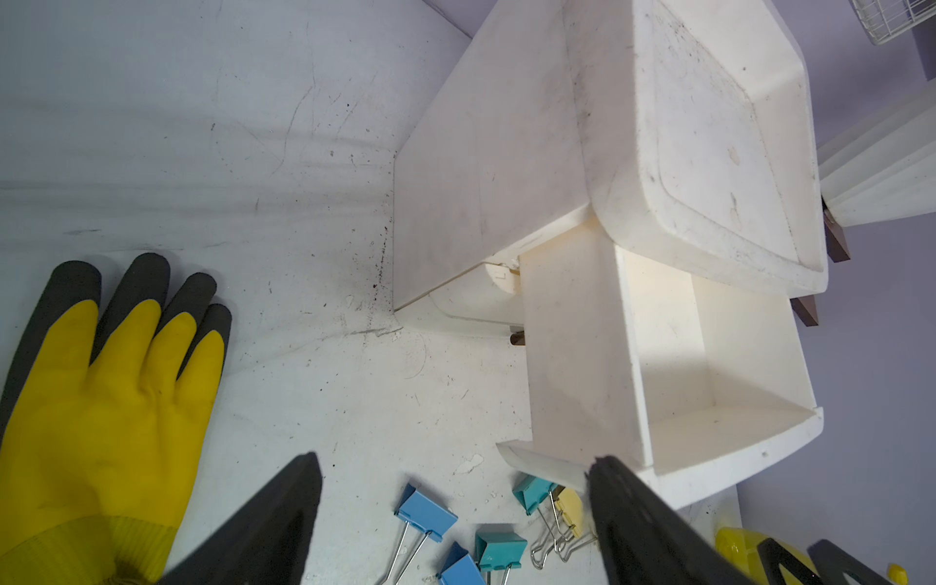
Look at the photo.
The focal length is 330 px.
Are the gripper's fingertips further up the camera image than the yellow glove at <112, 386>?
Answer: no
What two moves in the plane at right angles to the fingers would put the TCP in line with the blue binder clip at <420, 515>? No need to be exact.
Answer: left by 4 cm / down by 21 cm
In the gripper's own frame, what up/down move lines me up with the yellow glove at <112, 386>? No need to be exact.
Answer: down by 5 cm
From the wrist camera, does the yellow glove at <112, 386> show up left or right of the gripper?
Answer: left
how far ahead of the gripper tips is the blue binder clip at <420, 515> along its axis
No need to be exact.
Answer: roughly 11 cm
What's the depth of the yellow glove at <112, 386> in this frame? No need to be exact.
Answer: roughly 20 cm
